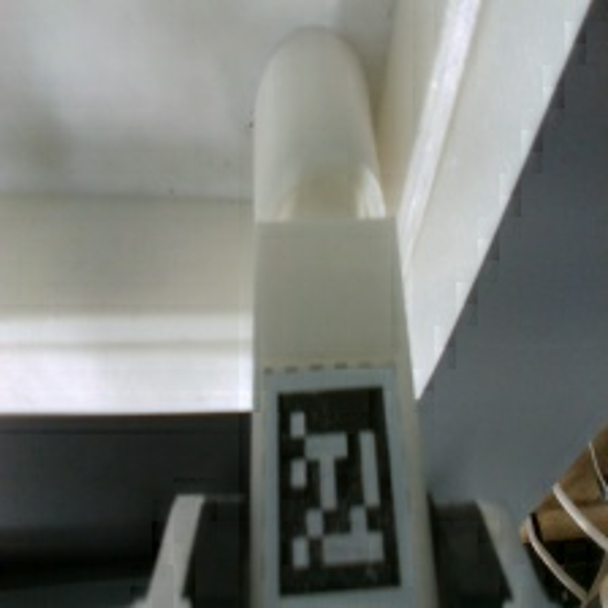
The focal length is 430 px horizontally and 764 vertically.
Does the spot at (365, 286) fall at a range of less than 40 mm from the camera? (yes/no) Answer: no
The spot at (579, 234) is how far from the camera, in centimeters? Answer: 16.6 cm
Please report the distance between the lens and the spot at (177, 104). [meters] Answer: 0.116 m
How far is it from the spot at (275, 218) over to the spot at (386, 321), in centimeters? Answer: 3.3 cm
